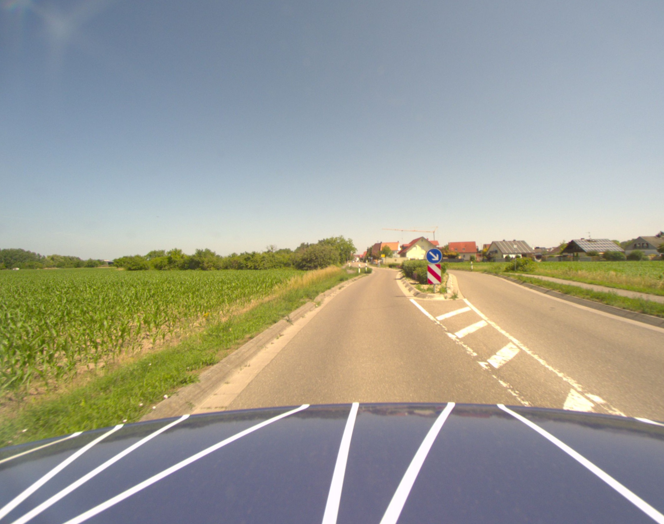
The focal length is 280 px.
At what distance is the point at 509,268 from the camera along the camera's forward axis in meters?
31.5

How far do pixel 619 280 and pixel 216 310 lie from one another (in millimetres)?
20339

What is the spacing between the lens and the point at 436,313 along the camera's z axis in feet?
26.1

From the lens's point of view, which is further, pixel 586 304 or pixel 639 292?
pixel 639 292

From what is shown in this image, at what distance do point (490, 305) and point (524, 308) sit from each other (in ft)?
3.31

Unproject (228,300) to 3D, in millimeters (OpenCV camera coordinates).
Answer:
(-4995, 1893, 14423)

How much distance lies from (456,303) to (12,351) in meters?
11.0

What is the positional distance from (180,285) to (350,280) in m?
12.9

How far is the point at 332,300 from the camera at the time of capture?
39.4 ft

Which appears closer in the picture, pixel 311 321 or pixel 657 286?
pixel 311 321

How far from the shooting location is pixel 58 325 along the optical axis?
945 centimetres

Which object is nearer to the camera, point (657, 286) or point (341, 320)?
point (341, 320)

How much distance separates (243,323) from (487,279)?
18.7 metres

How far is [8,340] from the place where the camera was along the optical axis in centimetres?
699

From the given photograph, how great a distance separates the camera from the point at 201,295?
15101mm

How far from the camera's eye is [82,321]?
10.2m

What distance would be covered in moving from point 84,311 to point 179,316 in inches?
148

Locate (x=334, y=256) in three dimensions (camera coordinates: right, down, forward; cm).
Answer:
(102, -136, 6921)

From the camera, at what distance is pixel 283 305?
10.2 metres

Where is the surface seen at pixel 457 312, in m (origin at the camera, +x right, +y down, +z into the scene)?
(3.75, 1.49, 8.07)

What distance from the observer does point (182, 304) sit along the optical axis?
1326cm

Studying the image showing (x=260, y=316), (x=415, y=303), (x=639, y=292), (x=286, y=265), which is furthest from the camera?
(x=286, y=265)

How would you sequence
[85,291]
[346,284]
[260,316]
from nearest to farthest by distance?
[260,316] < [346,284] < [85,291]
